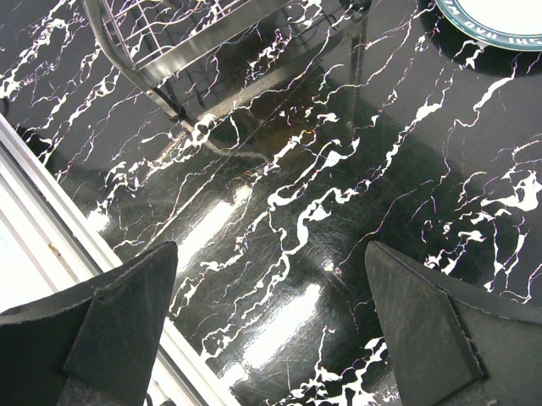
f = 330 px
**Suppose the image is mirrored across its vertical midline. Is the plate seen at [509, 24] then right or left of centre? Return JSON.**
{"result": "left"}

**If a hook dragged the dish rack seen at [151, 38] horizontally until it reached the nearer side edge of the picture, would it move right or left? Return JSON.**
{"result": "left"}

